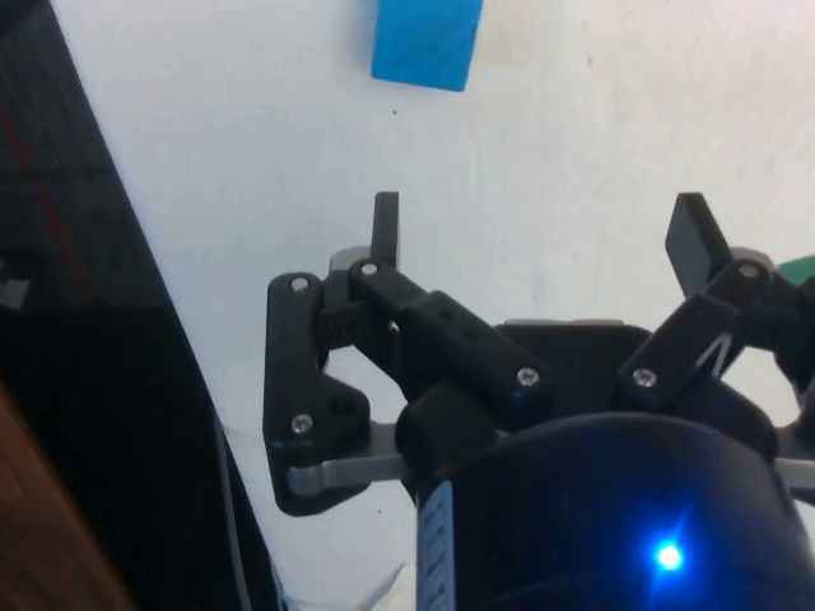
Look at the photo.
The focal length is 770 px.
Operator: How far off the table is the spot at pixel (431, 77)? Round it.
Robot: 5 cm
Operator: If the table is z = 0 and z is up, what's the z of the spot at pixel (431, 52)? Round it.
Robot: 5 cm
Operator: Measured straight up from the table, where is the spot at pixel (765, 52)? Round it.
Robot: 0 cm
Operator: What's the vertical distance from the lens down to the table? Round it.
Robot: 42 cm
